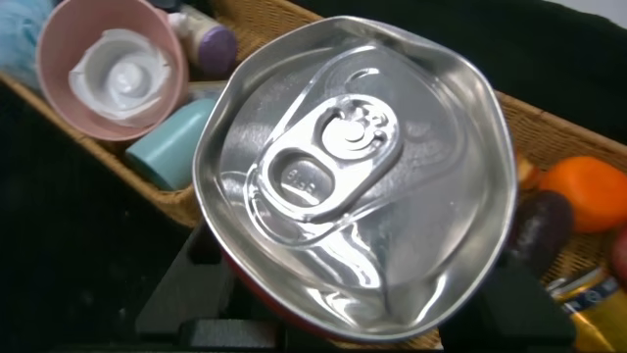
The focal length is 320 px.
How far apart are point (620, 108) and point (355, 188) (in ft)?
1.651

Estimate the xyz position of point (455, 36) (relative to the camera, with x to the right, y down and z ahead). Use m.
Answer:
(0.217, -0.216, 0.476)

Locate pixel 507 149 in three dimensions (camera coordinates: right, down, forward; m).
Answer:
(0.053, -0.008, 0.085)

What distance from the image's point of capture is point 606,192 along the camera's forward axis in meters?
0.290

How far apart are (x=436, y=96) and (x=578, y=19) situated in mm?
524

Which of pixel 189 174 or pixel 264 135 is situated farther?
pixel 189 174

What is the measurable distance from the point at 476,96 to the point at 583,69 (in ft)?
1.569

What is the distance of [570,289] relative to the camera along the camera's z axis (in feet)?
0.814

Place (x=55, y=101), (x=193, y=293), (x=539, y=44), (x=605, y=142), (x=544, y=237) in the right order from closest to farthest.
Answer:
(x=193, y=293) → (x=544, y=237) → (x=605, y=142) → (x=55, y=101) → (x=539, y=44)

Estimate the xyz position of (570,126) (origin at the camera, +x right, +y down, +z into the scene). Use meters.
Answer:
(0.253, -0.053, 0.307)

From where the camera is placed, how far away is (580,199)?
292 mm

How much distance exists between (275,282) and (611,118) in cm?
51.3

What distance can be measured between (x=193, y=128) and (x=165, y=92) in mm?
70

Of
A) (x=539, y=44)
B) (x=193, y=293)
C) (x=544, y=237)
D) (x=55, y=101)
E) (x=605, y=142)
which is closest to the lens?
(x=193, y=293)

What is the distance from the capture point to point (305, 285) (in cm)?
7.7

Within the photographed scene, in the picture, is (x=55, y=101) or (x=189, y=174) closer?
(x=189, y=174)

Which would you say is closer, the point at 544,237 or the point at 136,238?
the point at 544,237

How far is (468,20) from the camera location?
48.0cm

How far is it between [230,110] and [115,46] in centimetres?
34.7

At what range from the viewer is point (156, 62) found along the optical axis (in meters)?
0.361

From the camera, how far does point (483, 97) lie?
0.300 feet

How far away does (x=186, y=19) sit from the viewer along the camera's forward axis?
402mm

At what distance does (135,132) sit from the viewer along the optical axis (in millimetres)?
348
